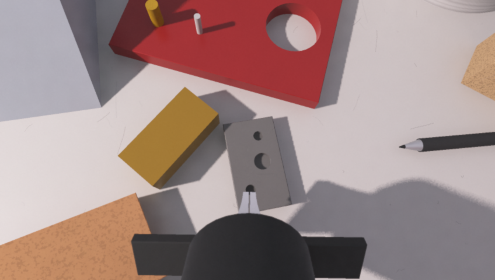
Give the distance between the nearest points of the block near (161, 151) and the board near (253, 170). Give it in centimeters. 0.5
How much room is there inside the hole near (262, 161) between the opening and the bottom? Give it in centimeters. 0.4
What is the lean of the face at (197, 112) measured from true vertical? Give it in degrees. 90
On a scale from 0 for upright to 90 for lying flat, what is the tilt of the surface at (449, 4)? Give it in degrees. 4
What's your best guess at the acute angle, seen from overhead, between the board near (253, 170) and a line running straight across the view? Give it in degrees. 79
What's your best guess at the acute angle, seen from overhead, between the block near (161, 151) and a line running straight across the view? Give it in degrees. 51
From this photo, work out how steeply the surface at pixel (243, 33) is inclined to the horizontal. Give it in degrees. 0
